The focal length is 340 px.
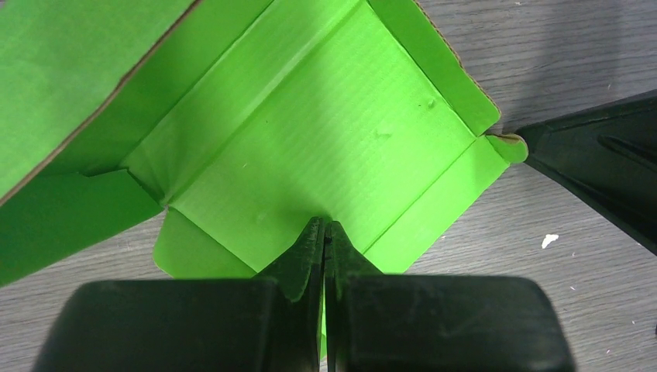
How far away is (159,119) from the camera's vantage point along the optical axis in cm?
12.6

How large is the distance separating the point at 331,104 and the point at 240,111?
37 mm

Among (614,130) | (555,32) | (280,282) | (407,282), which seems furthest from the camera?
(555,32)

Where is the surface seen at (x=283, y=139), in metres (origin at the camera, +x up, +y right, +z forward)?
(0.020, -0.019, 0.138)

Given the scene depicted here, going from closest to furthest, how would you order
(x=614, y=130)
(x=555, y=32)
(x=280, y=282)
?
(x=280, y=282), (x=614, y=130), (x=555, y=32)

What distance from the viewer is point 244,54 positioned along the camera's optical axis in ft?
0.419

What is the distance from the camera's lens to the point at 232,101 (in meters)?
0.131

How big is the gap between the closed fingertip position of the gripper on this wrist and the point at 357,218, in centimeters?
1.6

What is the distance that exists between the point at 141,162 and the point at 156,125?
1.6cm

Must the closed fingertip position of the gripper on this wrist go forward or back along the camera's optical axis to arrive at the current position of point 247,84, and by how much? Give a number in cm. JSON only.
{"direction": "back", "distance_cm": 1.9}

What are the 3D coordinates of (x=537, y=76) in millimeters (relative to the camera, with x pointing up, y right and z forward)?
(52, 98, 155)

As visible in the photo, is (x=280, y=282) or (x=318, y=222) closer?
(x=280, y=282)

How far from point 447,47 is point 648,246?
3.97 inches

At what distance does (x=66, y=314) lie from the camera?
32mm

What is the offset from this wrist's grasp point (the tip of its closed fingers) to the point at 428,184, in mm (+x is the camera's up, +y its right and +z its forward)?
(20, 48, 5)

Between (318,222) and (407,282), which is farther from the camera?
(318,222)

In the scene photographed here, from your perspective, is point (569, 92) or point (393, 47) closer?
point (393, 47)

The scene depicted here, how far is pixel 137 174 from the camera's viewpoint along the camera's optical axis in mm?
131

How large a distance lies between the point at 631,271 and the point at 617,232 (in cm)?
3.0

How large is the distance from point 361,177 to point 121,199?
0.093 m

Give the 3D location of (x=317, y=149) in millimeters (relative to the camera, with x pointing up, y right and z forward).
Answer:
(16, -5, 142)

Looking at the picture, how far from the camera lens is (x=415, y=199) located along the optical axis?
155 mm

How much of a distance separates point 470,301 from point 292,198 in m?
0.116

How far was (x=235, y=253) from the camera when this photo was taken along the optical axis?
14.6 cm

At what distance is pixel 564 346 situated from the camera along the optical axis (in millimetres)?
30

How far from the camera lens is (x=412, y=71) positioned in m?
0.140

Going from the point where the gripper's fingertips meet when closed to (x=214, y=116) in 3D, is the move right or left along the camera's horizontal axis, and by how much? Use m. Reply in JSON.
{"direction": "left", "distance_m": 0.042}
